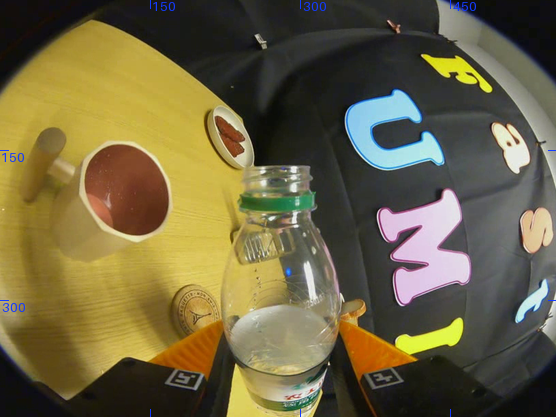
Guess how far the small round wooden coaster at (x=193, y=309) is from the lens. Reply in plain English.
23.9 cm or so.
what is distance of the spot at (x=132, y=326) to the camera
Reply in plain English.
About 15.6 cm.
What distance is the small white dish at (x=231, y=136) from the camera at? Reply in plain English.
60.5 cm from the camera.
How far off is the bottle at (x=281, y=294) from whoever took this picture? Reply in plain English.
Approximately 8.2 cm.
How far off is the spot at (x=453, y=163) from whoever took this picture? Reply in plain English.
I'd estimate 58.3 cm.
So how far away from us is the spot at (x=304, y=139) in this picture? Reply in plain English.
It's 72.8 cm away.
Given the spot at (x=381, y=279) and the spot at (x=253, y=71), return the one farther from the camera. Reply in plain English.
The spot at (x=253, y=71) is further away.
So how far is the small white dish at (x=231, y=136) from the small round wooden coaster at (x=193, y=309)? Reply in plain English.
approx 52.9 cm
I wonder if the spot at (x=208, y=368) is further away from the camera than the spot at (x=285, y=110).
No.
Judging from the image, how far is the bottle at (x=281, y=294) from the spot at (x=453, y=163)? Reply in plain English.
It's about 81.6 cm.
